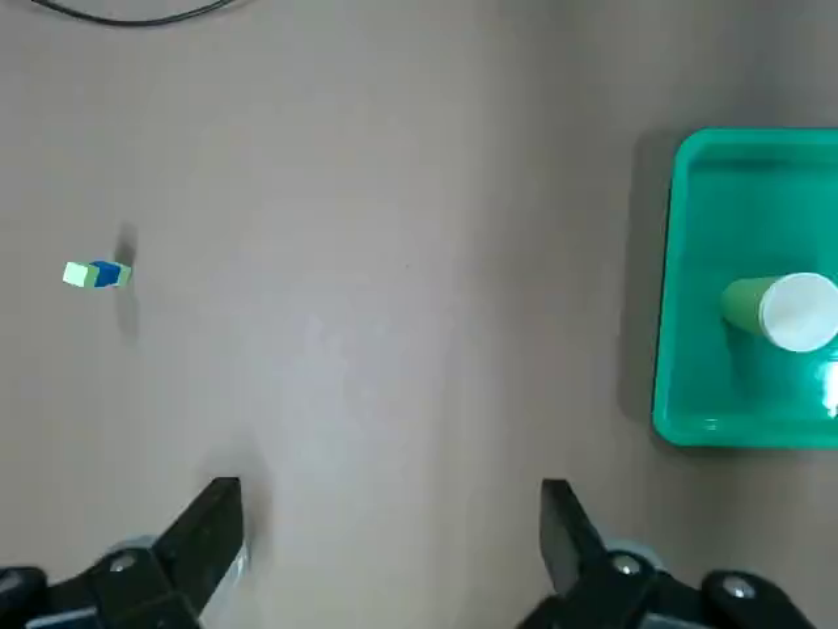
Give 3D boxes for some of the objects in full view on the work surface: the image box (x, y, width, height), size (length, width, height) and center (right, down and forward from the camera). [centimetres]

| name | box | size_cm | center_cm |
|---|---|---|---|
| blue and green block | [63, 261, 69, 27] | [2.6, 2.5, 7.4] | [-33.5, -4.4, 53.5] |

